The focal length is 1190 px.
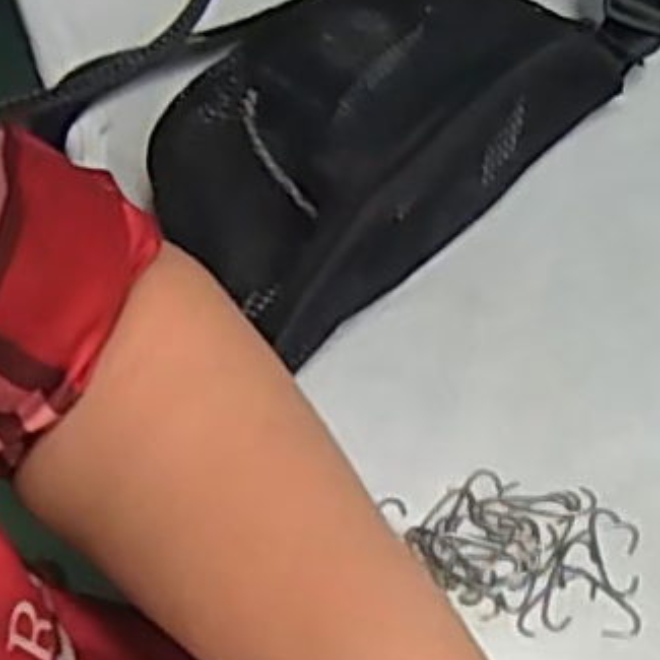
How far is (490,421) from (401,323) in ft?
0.194

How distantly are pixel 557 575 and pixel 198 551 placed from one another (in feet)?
0.589

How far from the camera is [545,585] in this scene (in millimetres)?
426

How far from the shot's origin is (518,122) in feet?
1.619

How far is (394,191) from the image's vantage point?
1.512 ft

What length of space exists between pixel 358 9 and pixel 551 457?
0.197 meters

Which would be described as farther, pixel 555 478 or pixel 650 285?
pixel 650 285

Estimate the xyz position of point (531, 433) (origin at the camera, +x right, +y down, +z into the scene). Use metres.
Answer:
(0.078, 0.040, 0.457)

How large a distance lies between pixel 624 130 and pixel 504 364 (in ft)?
0.466

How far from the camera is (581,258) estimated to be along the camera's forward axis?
49.7 centimetres

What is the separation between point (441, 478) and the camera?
44.9 cm

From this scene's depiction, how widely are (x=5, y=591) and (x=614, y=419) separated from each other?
0.259 m

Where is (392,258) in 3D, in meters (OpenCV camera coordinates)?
(0.025, -0.028, 0.475)

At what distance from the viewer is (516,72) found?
47.3cm

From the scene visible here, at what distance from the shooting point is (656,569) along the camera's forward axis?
0.428 metres

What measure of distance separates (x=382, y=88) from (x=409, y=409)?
0.127m

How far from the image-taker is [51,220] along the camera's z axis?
0.328m

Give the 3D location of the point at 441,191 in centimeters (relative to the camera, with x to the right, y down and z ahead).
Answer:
(4.5, -5.5, 47.3)

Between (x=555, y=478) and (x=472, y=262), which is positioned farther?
(x=472, y=262)

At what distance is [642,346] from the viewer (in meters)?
0.479
